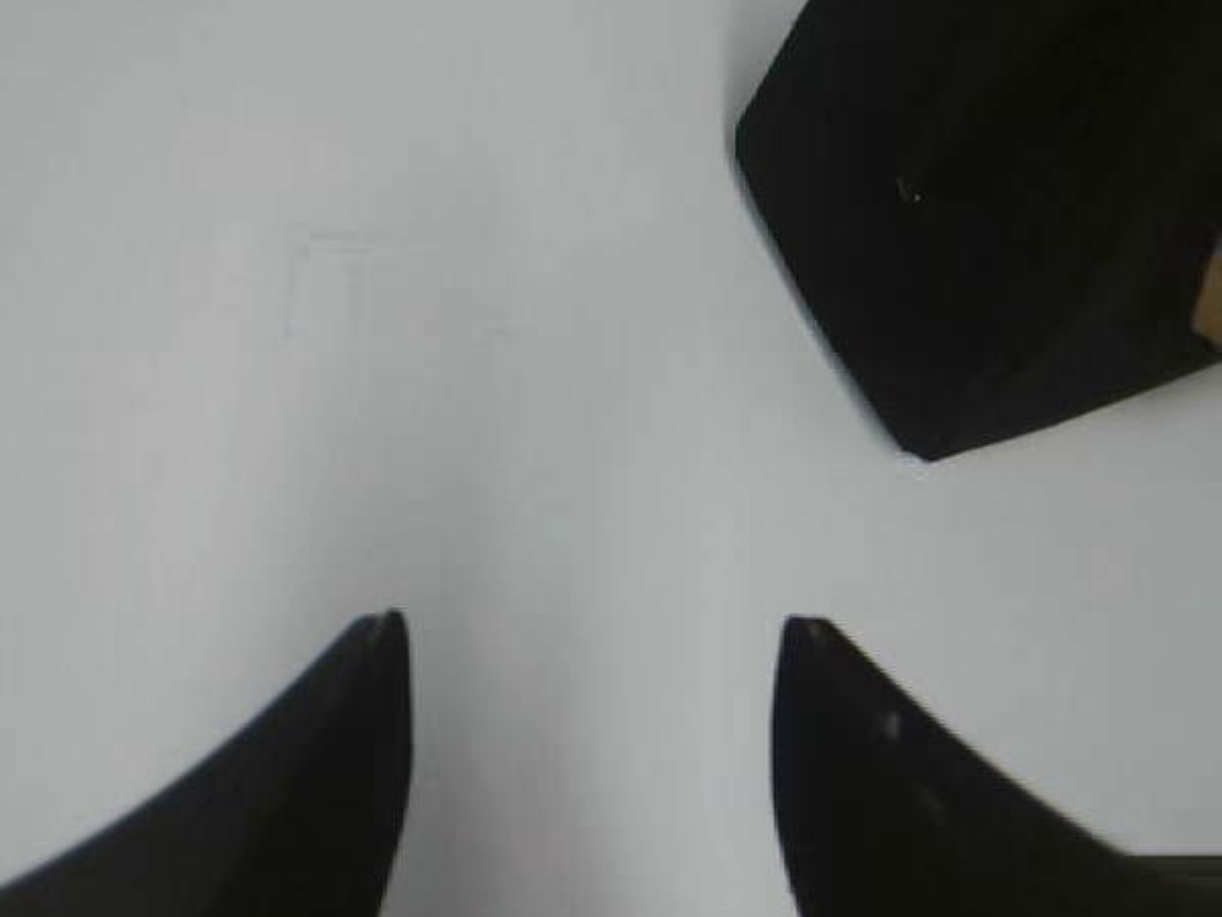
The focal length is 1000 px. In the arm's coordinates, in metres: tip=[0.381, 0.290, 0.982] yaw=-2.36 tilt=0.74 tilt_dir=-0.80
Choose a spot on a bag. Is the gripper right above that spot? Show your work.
Bag: at (978, 186)
Where the gripper would land: (576, 772)
Gap right in the picture ~ 0.100 m
Gap up in the picture ~ 0.138 m
Picture right, in the arm's axes = (cos(yaw), sin(yaw)) = (cos(-2.36), sin(-2.36)) = (-0.710, -0.704)
Picture up, in the arm's axes = (-sin(yaw), cos(yaw)) = (0.704, -0.710)
Move = gap right * picture right + gap up * picture up = 0.100 * (-0.710, -0.704) + 0.138 * (0.704, -0.710) = (0.026, -0.168) m
New position = tip + move = (0.381, 0.290) + (0.026, -0.168) = (0.407, 0.122) m
Distance to move = sqrt(0.026**2 + (-0.168)**2) = 0.170 m
Lined up (within 0.02 m)? 0.170 >= 0.02, so no
